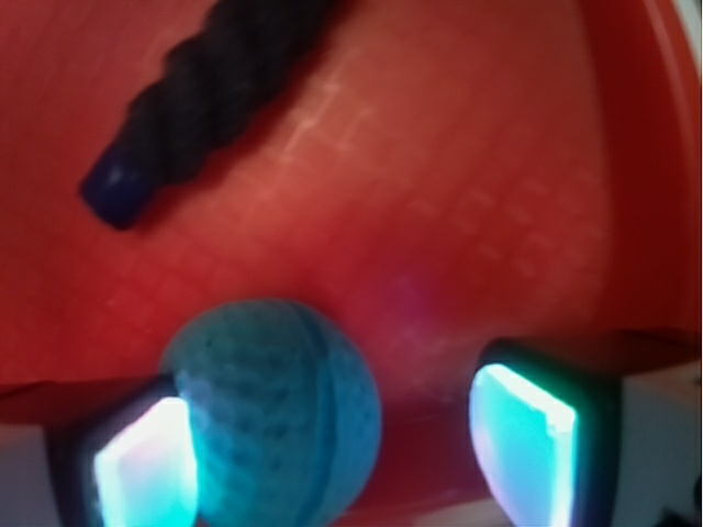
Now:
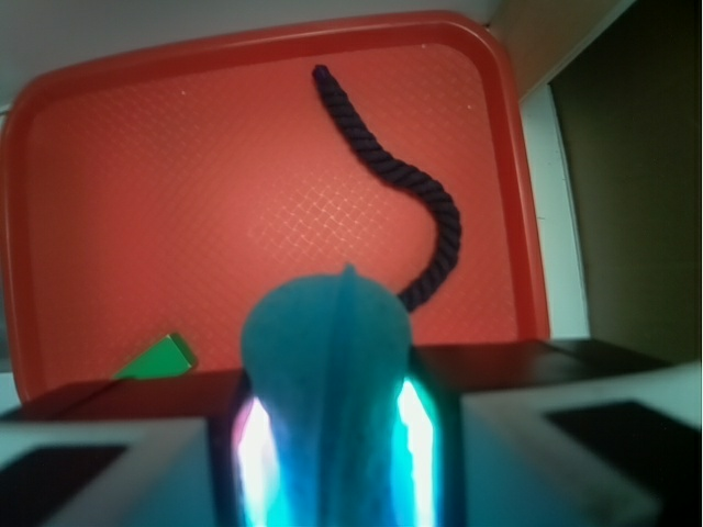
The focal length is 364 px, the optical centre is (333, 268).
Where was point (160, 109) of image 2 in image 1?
out of view
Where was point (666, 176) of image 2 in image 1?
out of view
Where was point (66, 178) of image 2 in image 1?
out of view
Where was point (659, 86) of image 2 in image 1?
out of view
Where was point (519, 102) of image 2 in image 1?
out of view
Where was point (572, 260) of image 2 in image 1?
out of view
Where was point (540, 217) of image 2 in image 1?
out of view
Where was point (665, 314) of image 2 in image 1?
out of view
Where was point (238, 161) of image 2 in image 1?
out of view
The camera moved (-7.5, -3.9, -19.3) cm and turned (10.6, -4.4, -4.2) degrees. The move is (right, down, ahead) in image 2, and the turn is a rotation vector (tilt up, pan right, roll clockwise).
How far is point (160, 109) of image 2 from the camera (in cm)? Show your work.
Match in image 1: out of view, so can't triangulate
Depth ≈ 27.5 cm
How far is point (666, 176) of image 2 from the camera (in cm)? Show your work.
Match in image 1: out of view, so can't triangulate
Depth ≈ 18.9 cm
